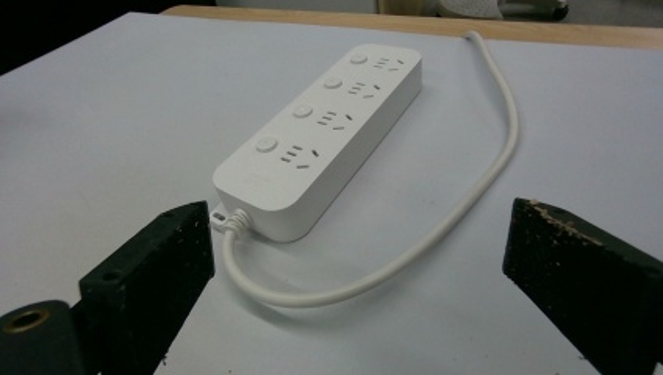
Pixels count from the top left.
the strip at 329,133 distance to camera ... 23.0 centimetres
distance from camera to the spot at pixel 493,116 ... 26.8 centimetres
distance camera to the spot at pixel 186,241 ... 8.0 centimetres
